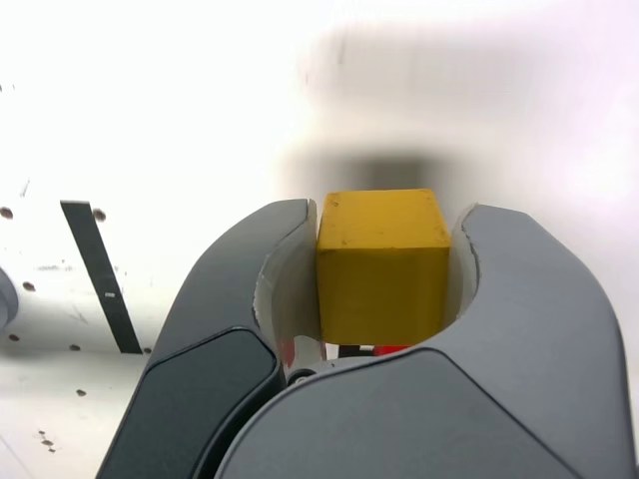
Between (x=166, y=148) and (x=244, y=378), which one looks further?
(x=166, y=148)

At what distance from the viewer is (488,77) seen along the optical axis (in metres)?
0.20

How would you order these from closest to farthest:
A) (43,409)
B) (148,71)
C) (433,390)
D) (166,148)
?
1. (433,390)
2. (148,71)
3. (166,148)
4. (43,409)

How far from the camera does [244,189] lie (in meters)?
0.24

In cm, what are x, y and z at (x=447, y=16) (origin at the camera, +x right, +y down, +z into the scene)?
(6.4, -10.9, 18.9)

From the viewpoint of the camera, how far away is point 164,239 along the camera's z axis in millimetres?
269

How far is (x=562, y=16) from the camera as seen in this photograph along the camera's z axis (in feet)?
0.61

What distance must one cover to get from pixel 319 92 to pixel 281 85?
2.1cm

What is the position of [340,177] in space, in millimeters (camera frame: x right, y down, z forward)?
(15, -38, 238)

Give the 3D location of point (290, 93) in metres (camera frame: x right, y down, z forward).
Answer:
(-0.014, -0.080, 0.212)

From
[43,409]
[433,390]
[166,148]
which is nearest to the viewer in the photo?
[433,390]

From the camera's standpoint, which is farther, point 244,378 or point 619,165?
point 619,165

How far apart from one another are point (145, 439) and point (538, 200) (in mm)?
253

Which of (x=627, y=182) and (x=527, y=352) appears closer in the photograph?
(x=527, y=352)

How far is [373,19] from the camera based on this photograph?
19.1 cm

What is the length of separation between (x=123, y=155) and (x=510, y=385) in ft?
0.80

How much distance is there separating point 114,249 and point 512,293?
27.2cm

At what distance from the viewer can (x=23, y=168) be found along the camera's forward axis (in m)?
0.24

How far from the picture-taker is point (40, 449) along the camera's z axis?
17.18 inches

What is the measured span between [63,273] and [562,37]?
35.1cm

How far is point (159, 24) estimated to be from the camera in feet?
0.64

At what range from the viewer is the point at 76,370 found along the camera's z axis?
35.4cm

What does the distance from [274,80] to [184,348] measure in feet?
0.57
